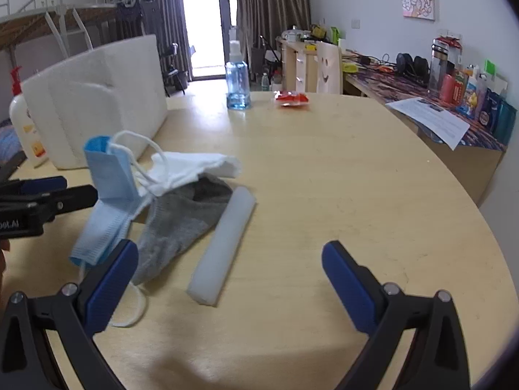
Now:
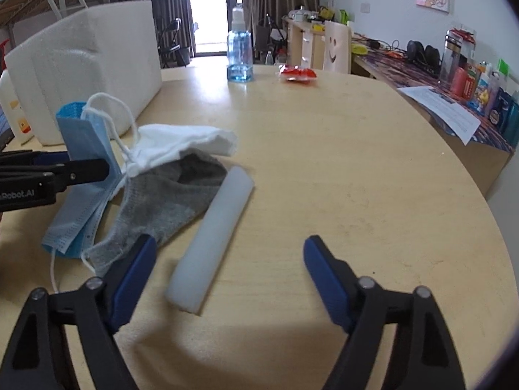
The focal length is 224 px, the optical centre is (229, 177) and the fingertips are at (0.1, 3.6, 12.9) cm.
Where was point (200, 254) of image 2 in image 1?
[215, 257]
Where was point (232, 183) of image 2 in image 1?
[238, 200]
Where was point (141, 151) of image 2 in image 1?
[161, 175]
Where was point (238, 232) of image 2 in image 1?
[244, 239]
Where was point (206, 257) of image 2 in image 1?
[219, 259]
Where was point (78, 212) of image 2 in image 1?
[104, 229]
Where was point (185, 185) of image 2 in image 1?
[199, 203]
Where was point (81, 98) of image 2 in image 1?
[101, 129]
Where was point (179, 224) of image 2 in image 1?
[195, 235]
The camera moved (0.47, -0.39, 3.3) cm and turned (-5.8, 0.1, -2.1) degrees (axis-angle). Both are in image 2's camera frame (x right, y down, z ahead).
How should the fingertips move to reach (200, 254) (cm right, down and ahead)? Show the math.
Match in image 1: (215, 257)
Lens distortion: small
With the camera's turn undone = (215, 257) rotated by (5.8, -0.1, 2.1) degrees = (213, 232)
Parallax in y = 232 - 254 = -22 px
Pixels from centre = 232 - 177 = 55 px
Depth = (focal length · move down - pixels from centre · move ahead) / parallax = (224 · (-0.39) - 55 · 3.3) / (-22) = (-87.36 - 181.5) / (-22) = -268.86 / (-22) = 12.2 cm
Right of the camera ≈ -1.6 cm
Down from the camera ≈ 4.4 cm
From the fingertips = (right, down, depth) - fingertips = (-1.6, 4.4, 12.2) - (0.1, 3.6, 12.9) = (-1.7, 0.8, -0.7) cm
Between the fingers? yes
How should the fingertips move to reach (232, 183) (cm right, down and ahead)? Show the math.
Match in image 1: (238, 200)
Lens distortion: small
With the camera's turn undone = (238, 200) rotated by (5.8, -0.1, 2.1) degrees = (237, 178)
Parallax in x = 237 - 232 = 5 px, too small to triangulate
Depth ≈ 16.2 cm
Right of the camera = (x - centre x) · depth / focal length = (232 - 229) · 16.2 / 224 = 0.2 cm
Down from the camera = (y - centre y) · depth / focal length = (183 - 177) · 16.2 / 224 = 0.4 cm
From the fingertips = (right, down, depth) - fingertips = (0.2, 0.4, 16.2) - (0.1, 3.6, 12.9) = (0.1, -3.2, 3.3) cm
Between the fingers? no
